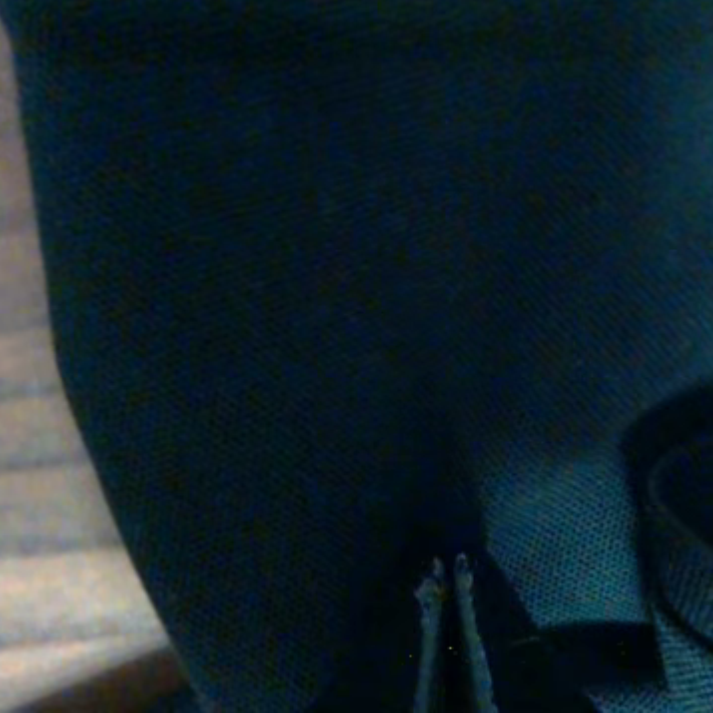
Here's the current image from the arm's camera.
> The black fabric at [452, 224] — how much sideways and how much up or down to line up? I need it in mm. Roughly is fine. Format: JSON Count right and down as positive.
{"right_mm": 1, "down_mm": -50}
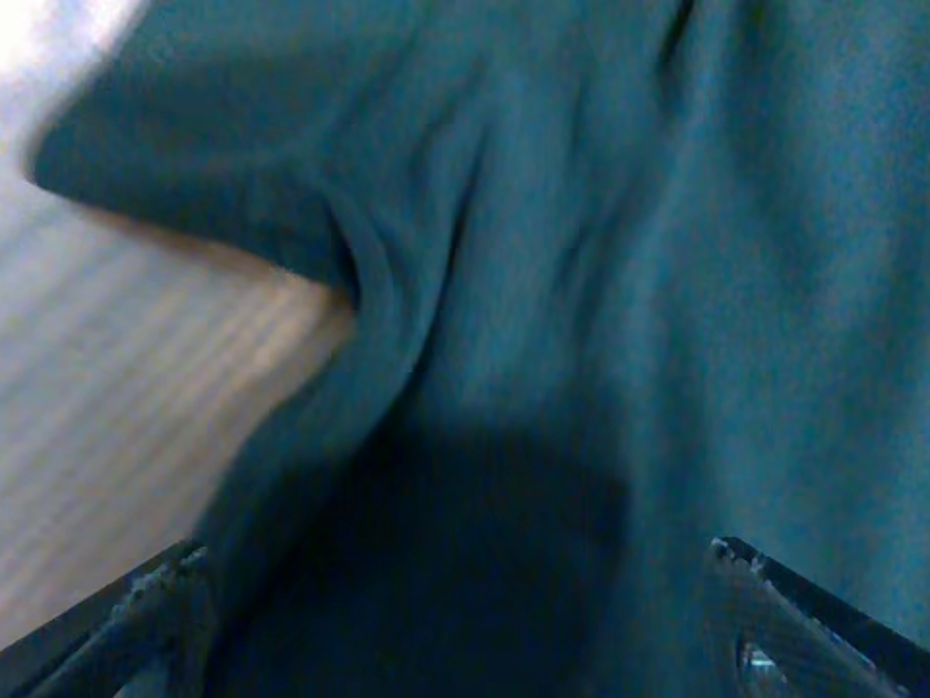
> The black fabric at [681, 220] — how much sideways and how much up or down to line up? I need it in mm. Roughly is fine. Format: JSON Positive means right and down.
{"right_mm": 48, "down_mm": -38}
